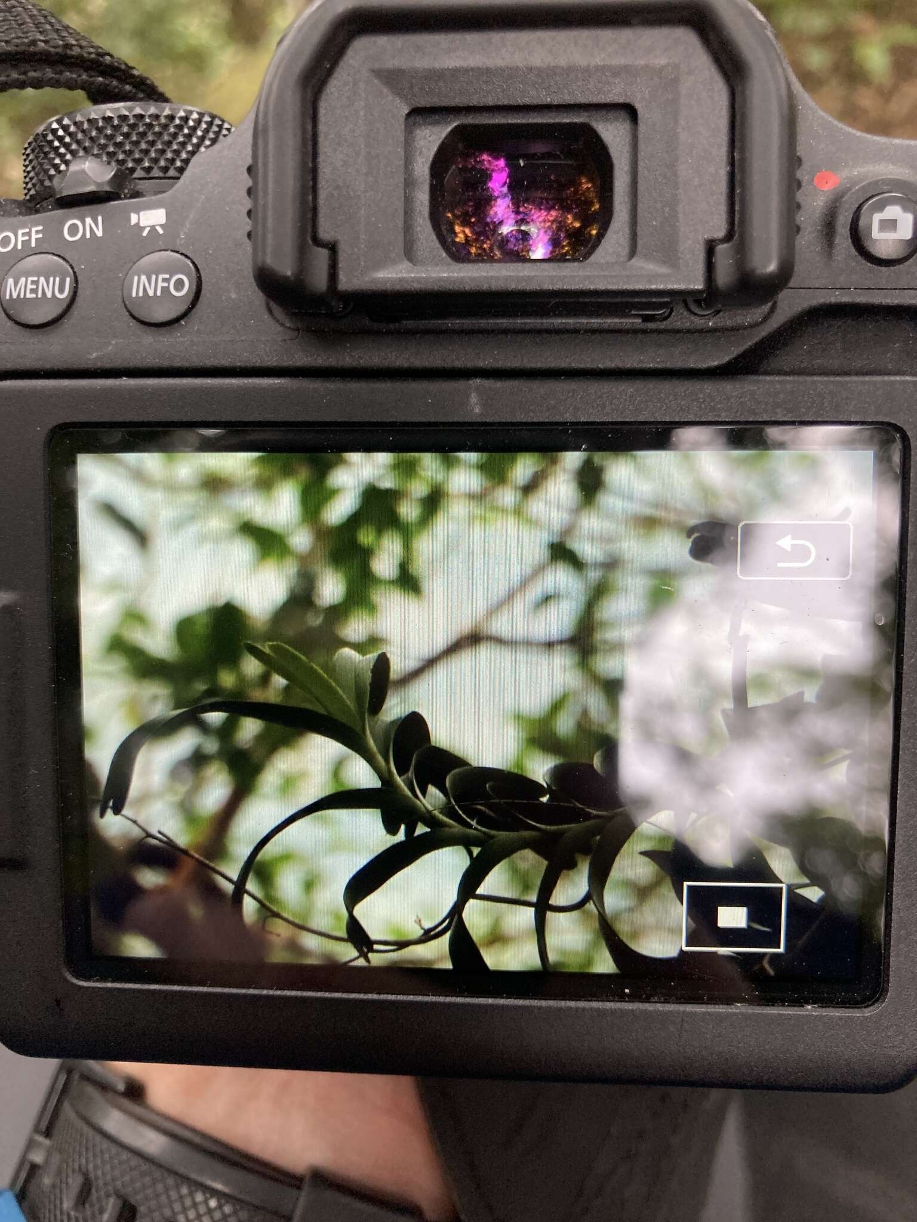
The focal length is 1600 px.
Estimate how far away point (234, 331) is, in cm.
13.0
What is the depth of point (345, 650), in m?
0.13
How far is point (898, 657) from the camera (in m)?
0.13
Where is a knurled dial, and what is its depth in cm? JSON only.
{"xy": [119, 148], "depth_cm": 13.2}
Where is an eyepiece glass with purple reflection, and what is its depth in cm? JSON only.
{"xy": [521, 192], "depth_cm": 12.7}
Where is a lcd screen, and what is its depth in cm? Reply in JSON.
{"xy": [479, 707], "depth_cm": 13.1}
